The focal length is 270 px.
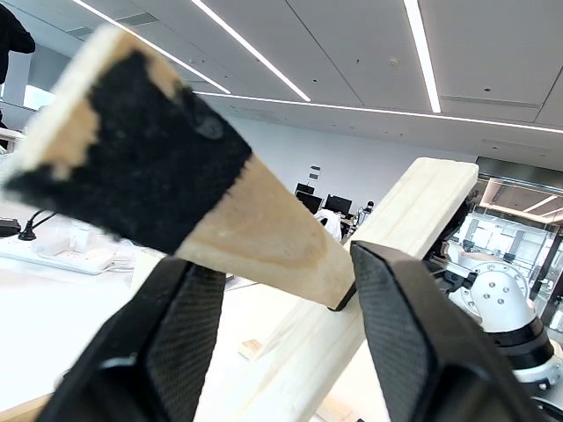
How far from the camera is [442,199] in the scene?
14.3cm

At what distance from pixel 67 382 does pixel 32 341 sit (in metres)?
0.497

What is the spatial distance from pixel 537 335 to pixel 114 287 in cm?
72.2

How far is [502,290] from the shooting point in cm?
25.8

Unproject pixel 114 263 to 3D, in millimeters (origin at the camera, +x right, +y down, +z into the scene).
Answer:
(-450, 86, 696)

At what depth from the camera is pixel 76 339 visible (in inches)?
16.40

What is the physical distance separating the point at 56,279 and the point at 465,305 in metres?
0.725

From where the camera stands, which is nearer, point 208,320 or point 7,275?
point 208,320

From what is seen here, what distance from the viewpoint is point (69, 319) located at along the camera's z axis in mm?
454

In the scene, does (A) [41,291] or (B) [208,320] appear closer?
(B) [208,320]

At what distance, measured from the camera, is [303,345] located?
4.92 inches

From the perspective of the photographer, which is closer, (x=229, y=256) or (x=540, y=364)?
(x=229, y=256)

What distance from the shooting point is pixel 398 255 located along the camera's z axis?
7.3 centimetres

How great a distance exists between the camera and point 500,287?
258 millimetres

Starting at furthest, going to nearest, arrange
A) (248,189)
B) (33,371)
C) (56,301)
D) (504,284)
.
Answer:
(56,301), (33,371), (504,284), (248,189)

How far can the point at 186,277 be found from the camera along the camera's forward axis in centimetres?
6.2

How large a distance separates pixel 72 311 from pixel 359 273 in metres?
0.583

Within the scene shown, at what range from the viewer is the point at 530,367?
0.277 m

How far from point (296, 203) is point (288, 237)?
1.1 cm

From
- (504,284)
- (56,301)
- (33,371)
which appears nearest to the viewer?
(504,284)

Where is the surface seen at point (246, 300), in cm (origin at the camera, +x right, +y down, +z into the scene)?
(-10.8, 18.6, 70.8)

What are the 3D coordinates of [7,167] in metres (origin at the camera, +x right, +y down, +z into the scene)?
(-0.048, -0.011, 0.045)
